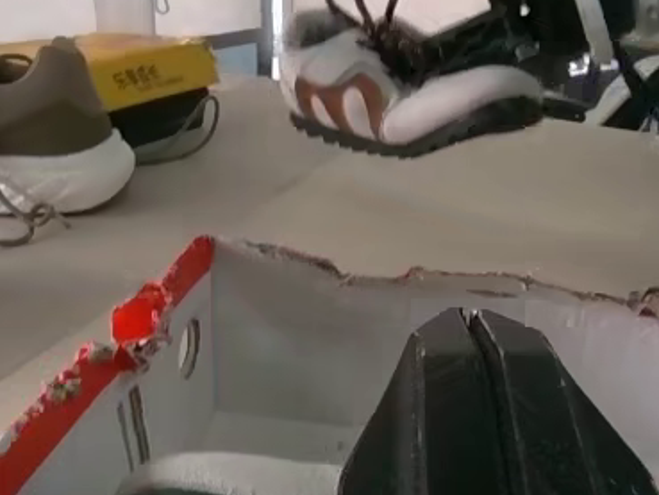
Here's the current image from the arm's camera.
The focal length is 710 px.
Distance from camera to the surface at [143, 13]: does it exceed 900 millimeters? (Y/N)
N
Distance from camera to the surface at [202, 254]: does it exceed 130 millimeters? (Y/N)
Y
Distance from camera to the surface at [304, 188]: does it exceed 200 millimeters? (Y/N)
Y
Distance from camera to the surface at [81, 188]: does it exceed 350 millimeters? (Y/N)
Y
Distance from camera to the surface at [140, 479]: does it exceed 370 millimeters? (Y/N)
N
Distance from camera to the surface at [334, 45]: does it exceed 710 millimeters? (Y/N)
N
